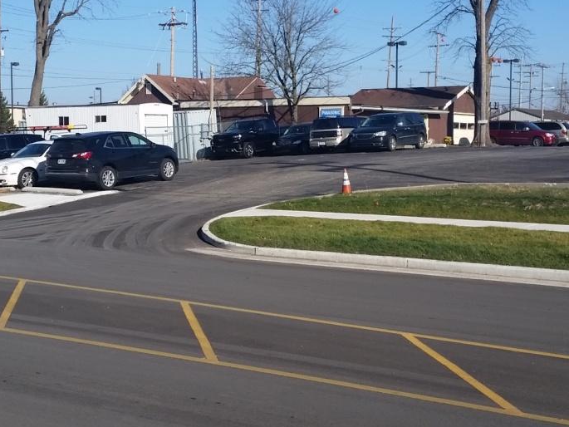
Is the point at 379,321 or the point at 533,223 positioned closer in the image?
the point at 379,321

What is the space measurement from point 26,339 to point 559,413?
576cm

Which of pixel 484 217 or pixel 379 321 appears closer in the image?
pixel 379 321

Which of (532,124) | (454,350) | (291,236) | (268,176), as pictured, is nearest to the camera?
(454,350)

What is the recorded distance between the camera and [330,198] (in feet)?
69.8

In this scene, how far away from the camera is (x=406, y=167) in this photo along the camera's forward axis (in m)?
28.8

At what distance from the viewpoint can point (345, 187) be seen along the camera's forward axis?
72.3 feet

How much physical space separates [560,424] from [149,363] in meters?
3.93

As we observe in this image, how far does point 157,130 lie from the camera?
42121 millimetres

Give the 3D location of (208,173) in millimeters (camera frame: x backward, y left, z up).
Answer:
(-30414, 2576, 1362)

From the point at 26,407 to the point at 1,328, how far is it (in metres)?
3.21

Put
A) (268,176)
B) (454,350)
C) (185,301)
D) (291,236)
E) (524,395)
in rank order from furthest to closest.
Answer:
(268,176)
(291,236)
(185,301)
(454,350)
(524,395)

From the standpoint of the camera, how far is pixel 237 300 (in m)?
11.9

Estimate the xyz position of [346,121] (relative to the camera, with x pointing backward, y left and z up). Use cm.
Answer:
(-3791, -262, 387)

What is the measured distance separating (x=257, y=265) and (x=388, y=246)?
239cm

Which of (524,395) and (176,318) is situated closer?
(524,395)

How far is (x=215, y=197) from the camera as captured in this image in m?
24.5

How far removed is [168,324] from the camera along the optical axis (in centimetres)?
1054

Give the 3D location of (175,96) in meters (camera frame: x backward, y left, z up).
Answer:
(-66.69, 8.07, 8.66)

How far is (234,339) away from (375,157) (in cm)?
2436

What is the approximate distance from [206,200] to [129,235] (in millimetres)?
5202

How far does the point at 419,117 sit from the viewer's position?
3989cm

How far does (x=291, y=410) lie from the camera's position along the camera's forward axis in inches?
288
